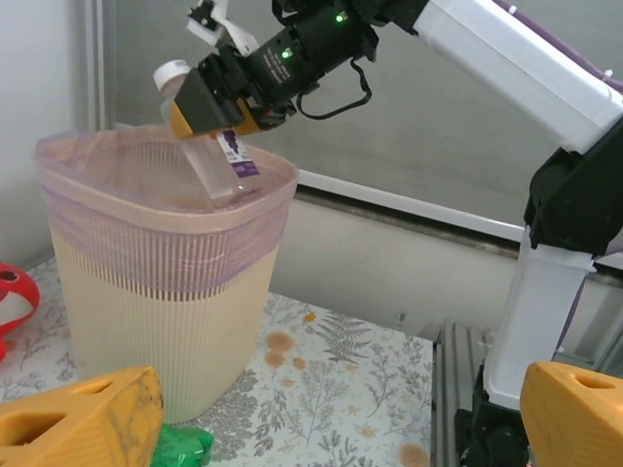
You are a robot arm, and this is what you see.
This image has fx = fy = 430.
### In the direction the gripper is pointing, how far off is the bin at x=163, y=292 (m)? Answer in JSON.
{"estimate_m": 0.284}

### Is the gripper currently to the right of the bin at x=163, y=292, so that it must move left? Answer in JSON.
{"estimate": true}

